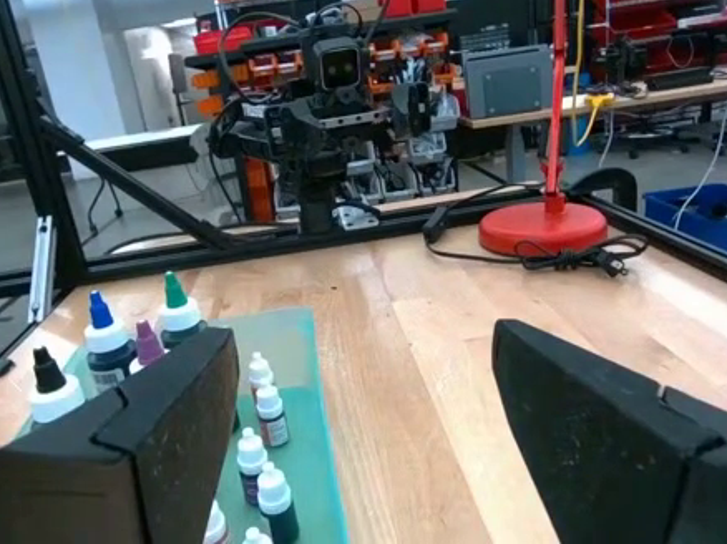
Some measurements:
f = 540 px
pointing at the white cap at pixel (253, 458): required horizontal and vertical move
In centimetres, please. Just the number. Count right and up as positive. [-4.8, -17.1]
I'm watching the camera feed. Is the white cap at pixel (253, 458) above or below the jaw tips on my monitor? Below
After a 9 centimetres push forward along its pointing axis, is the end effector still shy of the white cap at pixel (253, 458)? Yes
